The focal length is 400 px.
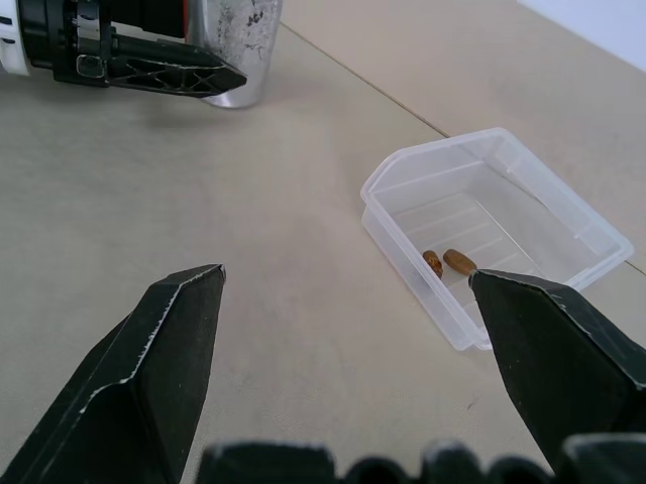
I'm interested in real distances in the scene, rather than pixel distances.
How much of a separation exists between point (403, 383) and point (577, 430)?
147 millimetres

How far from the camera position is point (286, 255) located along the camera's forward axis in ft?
0.798

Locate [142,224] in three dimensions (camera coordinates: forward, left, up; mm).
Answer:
(227, 101, 9)

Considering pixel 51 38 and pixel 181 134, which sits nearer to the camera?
pixel 51 38

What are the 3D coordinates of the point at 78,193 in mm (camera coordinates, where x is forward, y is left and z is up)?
(228, 139, 27)

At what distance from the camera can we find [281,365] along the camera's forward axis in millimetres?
197

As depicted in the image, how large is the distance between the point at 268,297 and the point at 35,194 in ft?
0.470

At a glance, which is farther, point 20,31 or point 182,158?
point 182,158

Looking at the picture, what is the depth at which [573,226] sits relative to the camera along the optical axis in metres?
0.280

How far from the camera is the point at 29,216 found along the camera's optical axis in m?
0.211

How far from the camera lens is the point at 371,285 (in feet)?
0.806

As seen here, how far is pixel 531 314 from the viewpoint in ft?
0.253

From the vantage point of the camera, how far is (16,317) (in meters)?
0.178

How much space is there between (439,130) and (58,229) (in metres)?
0.341

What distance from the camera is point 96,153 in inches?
9.75

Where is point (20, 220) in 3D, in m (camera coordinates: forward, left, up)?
(0.208, 0.158, 0.011)

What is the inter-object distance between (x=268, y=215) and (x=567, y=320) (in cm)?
20.8

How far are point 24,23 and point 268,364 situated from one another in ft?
0.682

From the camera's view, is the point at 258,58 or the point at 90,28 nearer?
the point at 90,28

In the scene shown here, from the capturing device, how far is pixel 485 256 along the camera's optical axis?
0.294 metres

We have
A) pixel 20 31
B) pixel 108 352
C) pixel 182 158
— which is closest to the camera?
pixel 108 352

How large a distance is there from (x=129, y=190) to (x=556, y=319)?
0.769 feet

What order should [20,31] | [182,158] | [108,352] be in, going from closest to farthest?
[108,352]
[20,31]
[182,158]
